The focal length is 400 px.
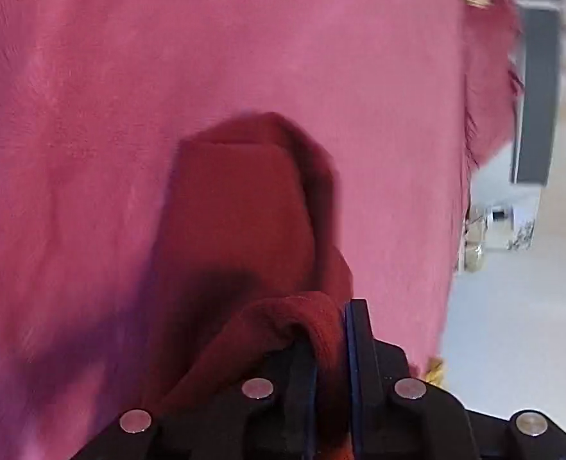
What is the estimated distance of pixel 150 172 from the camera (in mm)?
116

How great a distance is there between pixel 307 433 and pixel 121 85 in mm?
98

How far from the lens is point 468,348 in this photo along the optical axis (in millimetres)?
1792

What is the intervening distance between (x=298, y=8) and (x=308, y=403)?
0.589ft

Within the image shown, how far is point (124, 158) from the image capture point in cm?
10.6

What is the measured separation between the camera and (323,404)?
0.083 meters

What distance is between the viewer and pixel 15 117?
7.3 centimetres

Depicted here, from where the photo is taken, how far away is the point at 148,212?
118 millimetres

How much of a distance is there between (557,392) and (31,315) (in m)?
2.065

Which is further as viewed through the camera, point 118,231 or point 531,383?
point 531,383

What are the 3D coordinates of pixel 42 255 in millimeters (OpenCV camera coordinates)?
(-60, 7, 86)

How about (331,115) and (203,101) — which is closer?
(203,101)

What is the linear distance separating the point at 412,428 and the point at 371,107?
27.8cm

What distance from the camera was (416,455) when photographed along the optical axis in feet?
0.201

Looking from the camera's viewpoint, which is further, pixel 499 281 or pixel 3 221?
pixel 499 281

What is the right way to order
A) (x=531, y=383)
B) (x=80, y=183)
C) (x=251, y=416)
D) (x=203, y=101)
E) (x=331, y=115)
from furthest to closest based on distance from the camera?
(x=531, y=383) > (x=331, y=115) > (x=203, y=101) > (x=80, y=183) > (x=251, y=416)

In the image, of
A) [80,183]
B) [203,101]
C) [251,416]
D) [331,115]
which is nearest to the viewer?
[251,416]

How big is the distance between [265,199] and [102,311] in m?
0.065

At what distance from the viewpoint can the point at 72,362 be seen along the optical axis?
9.5 cm

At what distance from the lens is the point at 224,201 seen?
0.420 feet

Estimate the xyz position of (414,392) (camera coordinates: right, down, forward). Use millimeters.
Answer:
(25, 33, 71)

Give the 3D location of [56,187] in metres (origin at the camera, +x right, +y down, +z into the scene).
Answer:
(-0.057, -0.009, 0.088)
